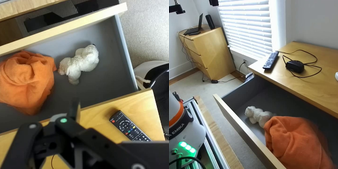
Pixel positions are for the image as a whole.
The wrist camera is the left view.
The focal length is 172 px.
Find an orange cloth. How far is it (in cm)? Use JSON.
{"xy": [22, 80], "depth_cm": 63.9}
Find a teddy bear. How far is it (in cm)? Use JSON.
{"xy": [80, 62], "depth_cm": 67.5}
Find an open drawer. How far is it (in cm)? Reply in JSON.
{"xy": [35, 38], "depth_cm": 56.0}
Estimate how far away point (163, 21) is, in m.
1.22
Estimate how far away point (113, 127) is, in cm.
57.5
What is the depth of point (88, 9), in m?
1.08
